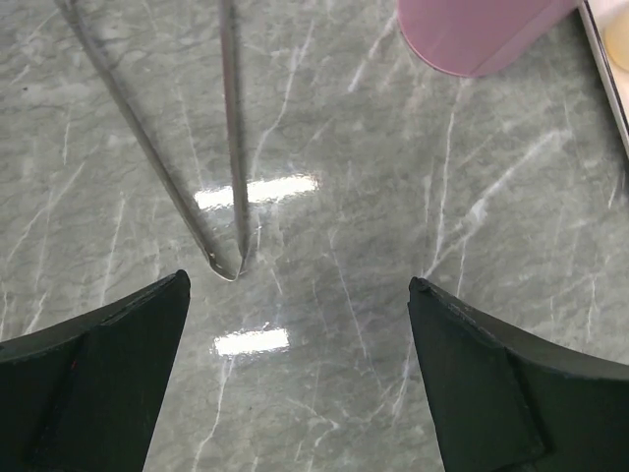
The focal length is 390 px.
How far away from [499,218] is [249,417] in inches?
9.53

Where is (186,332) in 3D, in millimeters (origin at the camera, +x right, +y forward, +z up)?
(-96, 289, -71)

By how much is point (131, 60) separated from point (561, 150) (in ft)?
1.073

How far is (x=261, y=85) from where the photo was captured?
28.2 centimetres

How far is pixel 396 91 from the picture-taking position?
11.15 inches

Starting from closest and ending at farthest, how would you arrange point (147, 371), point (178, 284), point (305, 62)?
point (147, 371), point (178, 284), point (305, 62)

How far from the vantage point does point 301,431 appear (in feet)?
0.961

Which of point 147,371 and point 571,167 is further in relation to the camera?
point 571,167

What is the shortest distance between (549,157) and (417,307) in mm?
219

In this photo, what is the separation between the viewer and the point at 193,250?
28.7cm

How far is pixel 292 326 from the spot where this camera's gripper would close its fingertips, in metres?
0.149

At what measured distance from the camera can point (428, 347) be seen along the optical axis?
12.6 cm

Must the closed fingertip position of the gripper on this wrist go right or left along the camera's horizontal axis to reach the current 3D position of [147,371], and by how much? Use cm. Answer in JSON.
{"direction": "left", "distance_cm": 4.4}

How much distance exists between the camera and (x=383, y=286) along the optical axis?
0.947 ft

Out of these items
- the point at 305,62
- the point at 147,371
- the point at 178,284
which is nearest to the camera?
the point at 147,371

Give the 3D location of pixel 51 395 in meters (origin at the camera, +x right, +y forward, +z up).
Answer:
(-0.050, 0.073, -0.030)

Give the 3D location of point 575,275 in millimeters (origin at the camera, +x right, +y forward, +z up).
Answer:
(199, 289, -28)

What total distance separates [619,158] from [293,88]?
0.250 meters

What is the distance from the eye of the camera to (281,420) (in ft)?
0.960

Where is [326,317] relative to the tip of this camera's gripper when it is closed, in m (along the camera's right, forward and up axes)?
(0.016, 0.140, -0.041)

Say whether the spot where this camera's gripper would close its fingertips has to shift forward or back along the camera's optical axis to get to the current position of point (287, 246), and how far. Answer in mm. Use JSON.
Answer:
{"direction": "forward", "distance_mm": 138}

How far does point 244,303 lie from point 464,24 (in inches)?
9.16

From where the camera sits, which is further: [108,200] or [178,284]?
[108,200]

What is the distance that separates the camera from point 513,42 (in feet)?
0.758

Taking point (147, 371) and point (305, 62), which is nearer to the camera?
point (147, 371)

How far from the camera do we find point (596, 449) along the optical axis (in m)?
0.056

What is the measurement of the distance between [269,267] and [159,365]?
0.546ft
